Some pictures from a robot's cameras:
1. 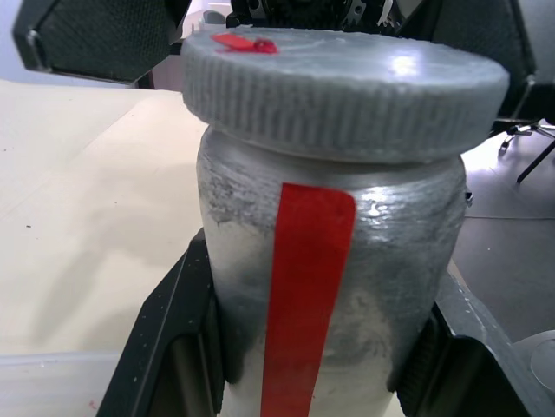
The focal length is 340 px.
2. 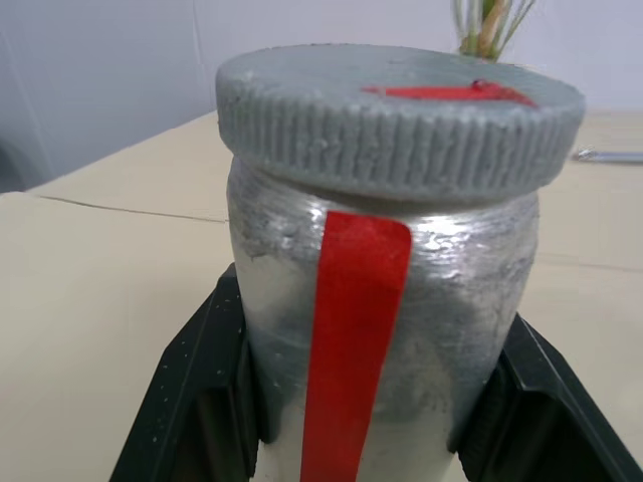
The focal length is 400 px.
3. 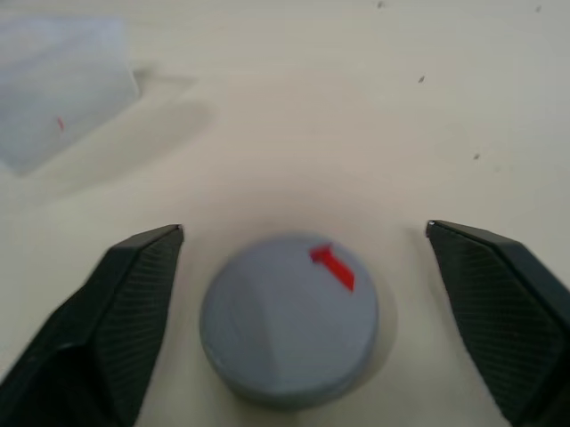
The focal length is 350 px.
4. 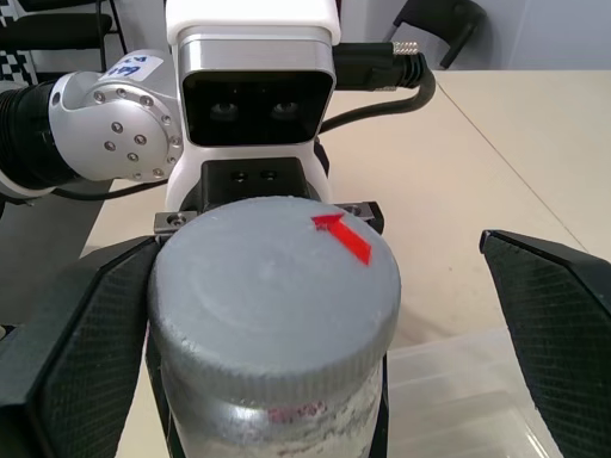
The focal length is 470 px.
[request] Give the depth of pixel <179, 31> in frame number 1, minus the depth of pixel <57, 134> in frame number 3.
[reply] -7.5 centimeters.
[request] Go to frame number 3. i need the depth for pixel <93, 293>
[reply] 6.2 centimeters.
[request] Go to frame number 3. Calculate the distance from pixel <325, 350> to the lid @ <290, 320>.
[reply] 1.0 centimeters.
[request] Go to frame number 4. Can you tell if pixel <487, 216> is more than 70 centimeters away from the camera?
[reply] No.
